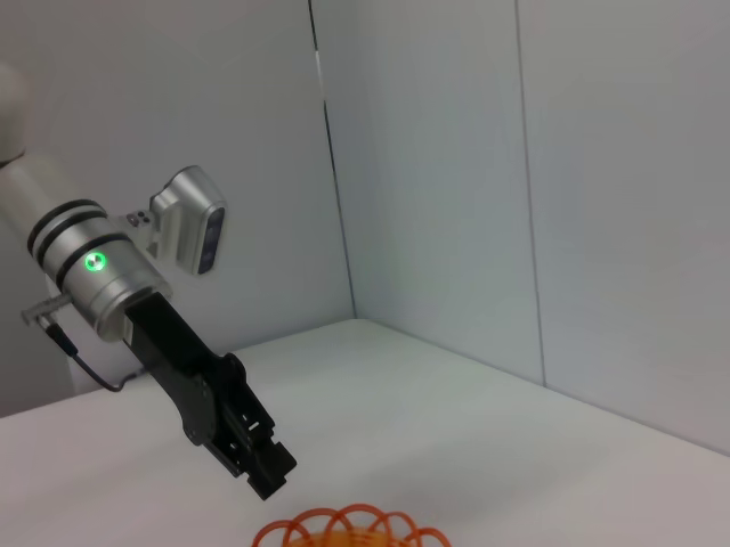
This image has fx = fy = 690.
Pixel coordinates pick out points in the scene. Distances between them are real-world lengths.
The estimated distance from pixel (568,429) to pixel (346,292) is 50.7 cm.
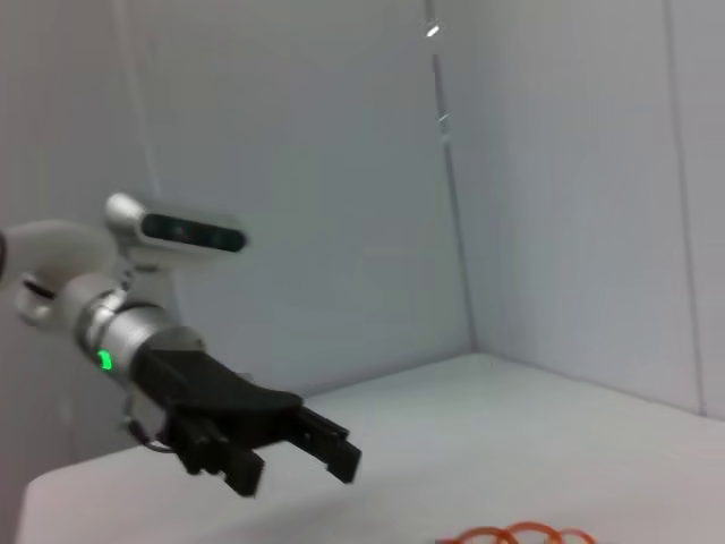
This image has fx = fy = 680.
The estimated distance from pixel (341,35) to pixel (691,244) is 52.7 cm.
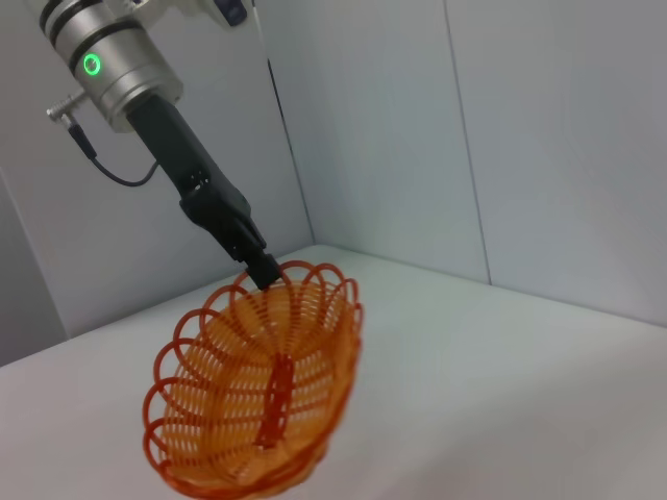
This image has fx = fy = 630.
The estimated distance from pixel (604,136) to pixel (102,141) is 65.7 cm.
